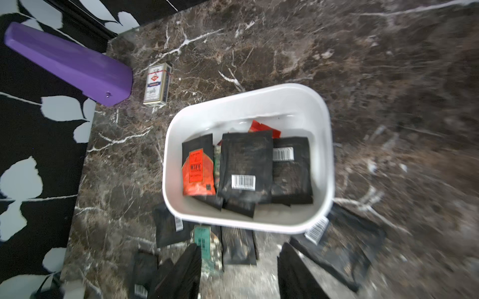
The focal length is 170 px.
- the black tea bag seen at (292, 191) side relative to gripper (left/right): right
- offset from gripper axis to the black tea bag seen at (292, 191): right by 7.4 cm, down by 5.9 cm
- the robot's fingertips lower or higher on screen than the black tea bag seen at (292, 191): lower
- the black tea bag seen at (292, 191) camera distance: 23.0 cm
